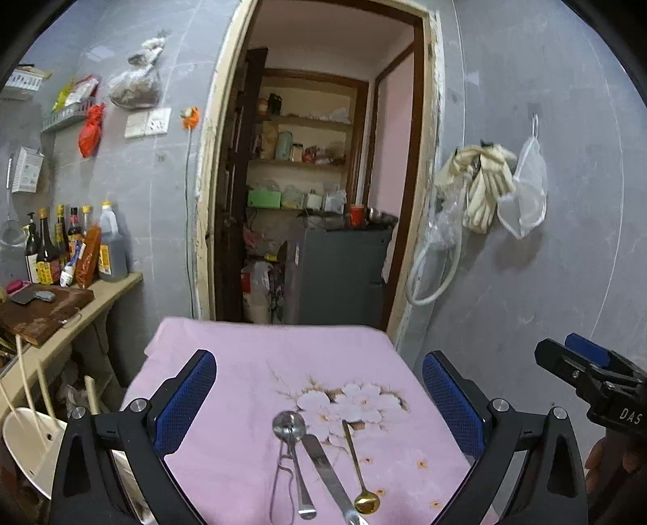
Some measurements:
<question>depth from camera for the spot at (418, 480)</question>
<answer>212 mm</answer>
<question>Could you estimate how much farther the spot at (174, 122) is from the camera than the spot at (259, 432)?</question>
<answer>269 mm</answer>
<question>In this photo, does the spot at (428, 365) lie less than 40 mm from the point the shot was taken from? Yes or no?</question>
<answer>no</answer>
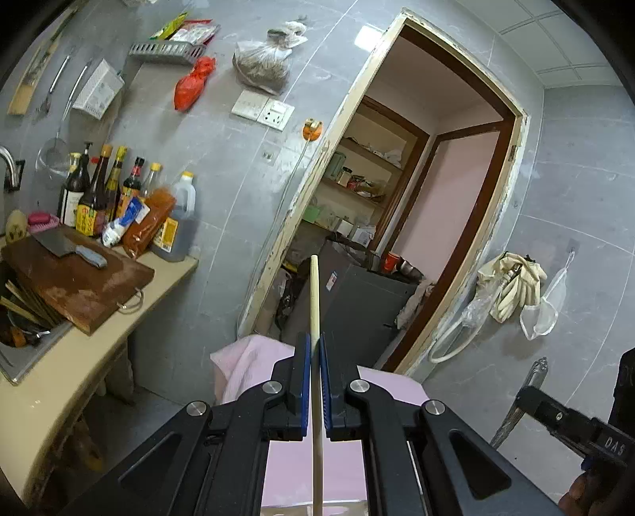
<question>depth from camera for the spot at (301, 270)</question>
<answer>1795 mm</answer>
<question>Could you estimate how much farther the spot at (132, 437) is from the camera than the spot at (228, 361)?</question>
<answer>151 mm</answer>
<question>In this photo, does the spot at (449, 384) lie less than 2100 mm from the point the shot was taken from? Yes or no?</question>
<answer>yes</answer>
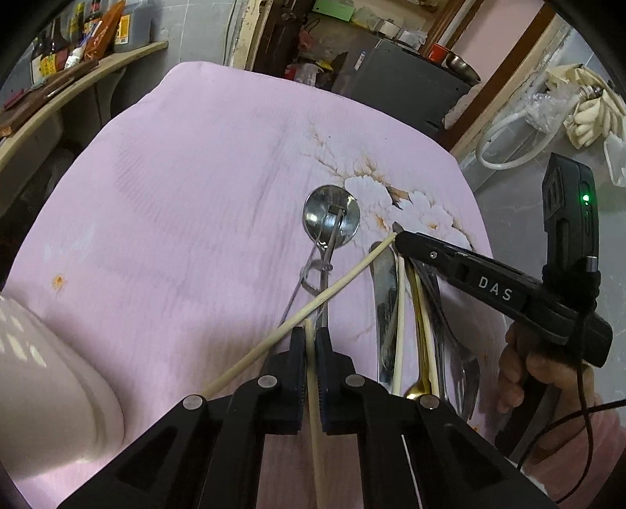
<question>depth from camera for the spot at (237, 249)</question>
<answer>144 mm</answer>
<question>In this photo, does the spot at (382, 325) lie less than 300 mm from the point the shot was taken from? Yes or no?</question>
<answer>yes</answer>
